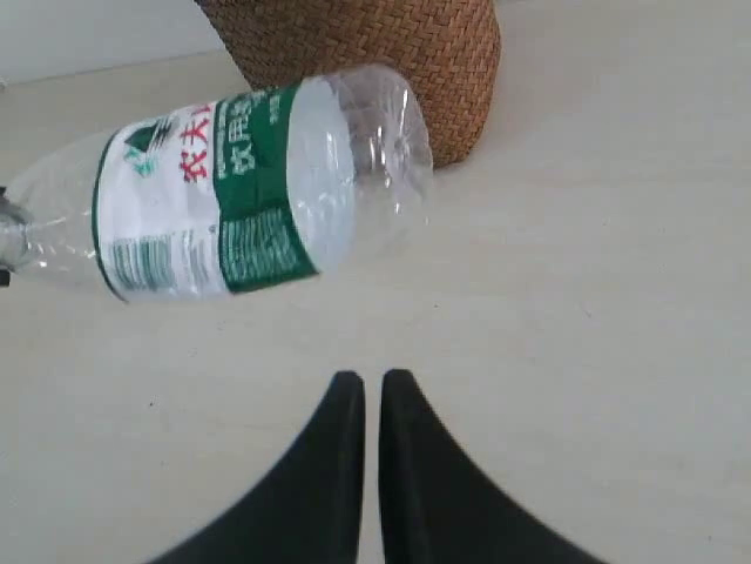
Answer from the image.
- the basket seen at column 376, row 59 camera depth (meters): 0.388
- side offset the basket seen at column 376, row 59 (meters): right by 0.006
